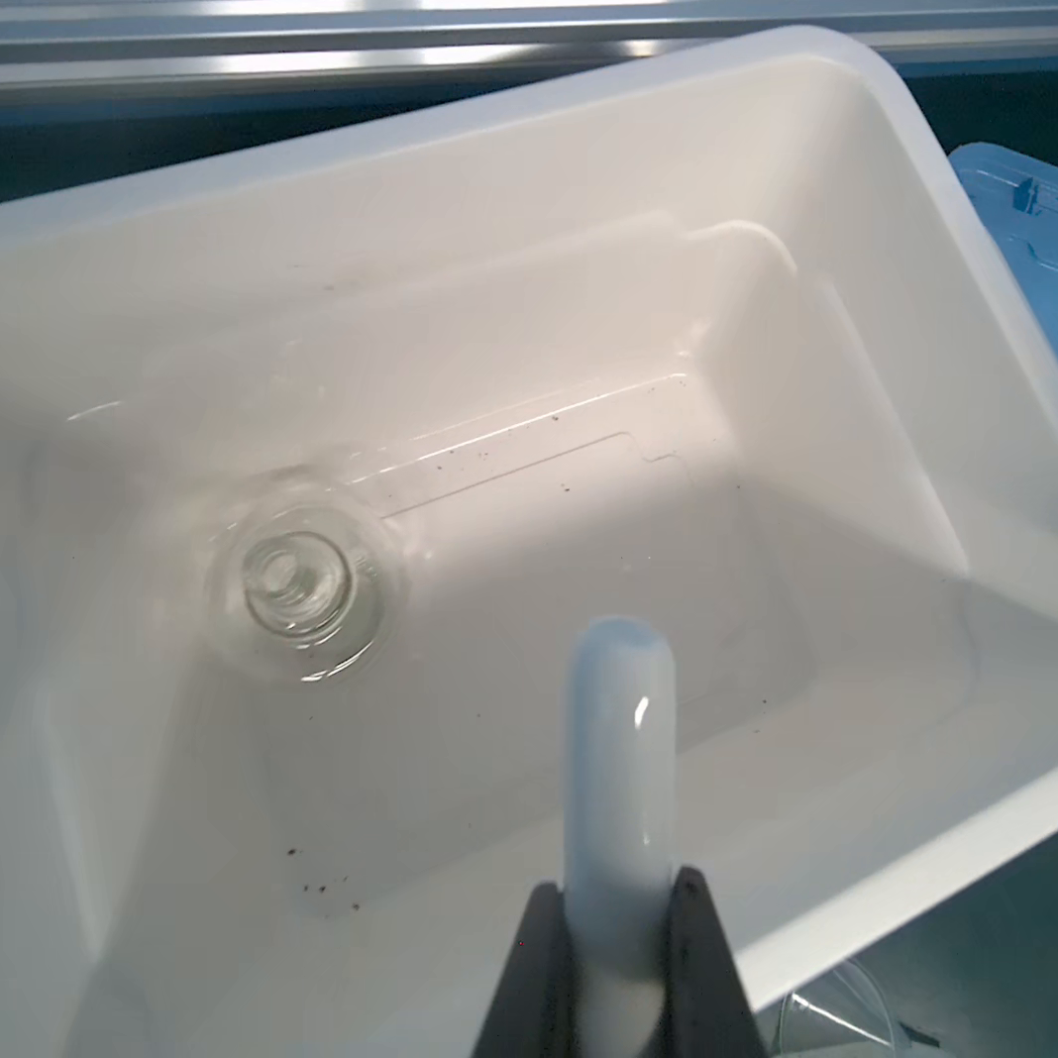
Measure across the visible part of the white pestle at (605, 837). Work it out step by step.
Actual size ≈ 1.3 cm
Edges: (565, 837), (672, 837)
Size in the image = 672 - 565 = 107 px
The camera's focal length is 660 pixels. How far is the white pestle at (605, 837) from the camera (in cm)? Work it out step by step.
Depth = focal length × actual size / size in the image = 660 × 1.3 / 107 = 8.0 cm
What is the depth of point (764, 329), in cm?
32.2
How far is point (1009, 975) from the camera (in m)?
0.32
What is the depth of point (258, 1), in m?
0.30
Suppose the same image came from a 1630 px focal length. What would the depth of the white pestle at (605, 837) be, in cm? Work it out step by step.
Depth = focal length × actual size / size in the image = 1630 × 1.3 / 107 = 19.8 cm
